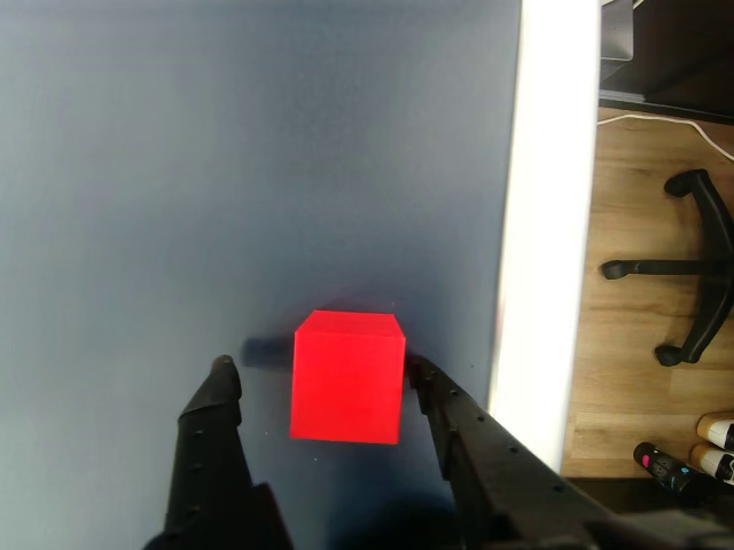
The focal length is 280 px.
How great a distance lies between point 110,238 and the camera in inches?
5.27

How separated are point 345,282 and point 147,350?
3.98 inches

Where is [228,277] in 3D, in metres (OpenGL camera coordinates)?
(-0.063, -0.002, -0.136)

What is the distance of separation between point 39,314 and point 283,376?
0.122 m

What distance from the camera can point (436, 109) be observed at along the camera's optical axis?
5.33 inches

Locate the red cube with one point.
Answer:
(346, 379)

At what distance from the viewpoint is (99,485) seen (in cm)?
13.6

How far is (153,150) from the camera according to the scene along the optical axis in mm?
132

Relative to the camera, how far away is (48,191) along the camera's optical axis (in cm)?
13.2

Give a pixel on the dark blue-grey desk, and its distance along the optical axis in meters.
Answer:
[231, 172], 0.134 meters

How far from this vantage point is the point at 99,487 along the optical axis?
136 mm

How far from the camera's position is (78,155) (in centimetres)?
13.2

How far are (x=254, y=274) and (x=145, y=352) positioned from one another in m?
0.065

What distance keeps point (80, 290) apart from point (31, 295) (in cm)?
2.5

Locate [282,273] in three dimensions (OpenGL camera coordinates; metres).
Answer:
(-0.037, 0.001, -0.137)

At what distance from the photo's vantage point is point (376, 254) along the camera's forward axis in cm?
13.7
